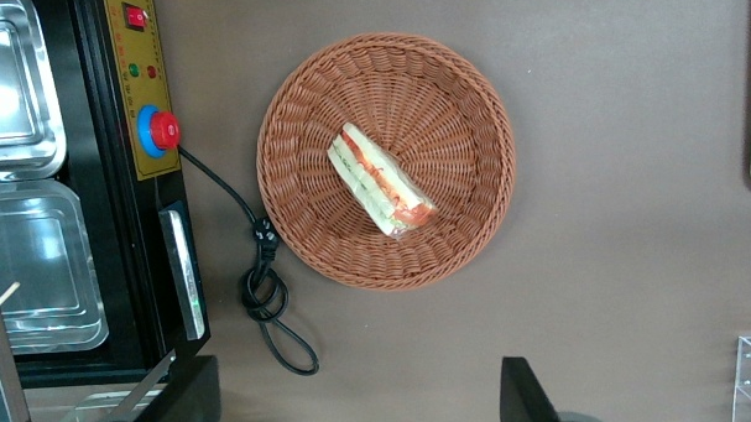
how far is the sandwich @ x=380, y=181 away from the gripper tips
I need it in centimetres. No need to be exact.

35 cm

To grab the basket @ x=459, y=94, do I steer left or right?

right

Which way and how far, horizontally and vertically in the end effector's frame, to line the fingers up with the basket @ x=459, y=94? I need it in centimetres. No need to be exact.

right: 8 cm, up: 12 cm

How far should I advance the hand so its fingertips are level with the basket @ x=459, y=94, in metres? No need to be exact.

0.41 m

